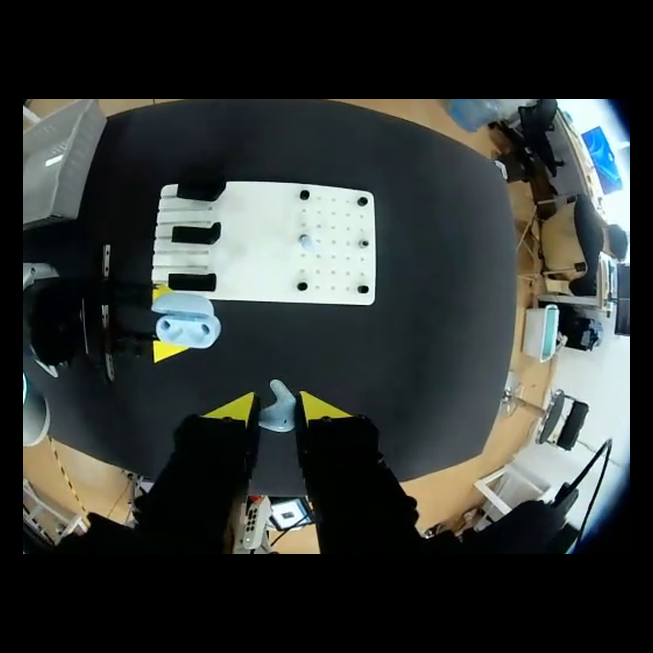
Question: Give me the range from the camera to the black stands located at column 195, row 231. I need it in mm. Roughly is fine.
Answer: 245

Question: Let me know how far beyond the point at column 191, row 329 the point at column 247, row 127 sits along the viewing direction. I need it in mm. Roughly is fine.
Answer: 95

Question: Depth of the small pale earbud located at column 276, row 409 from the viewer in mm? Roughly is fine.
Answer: 94

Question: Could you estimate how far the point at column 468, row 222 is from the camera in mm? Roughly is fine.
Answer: 358

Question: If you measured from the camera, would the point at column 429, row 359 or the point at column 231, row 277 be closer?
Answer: point at column 231, row 277

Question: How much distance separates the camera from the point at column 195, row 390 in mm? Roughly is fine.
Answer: 297

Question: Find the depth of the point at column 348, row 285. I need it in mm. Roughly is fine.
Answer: 316

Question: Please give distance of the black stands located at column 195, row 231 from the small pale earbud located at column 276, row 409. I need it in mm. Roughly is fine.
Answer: 247

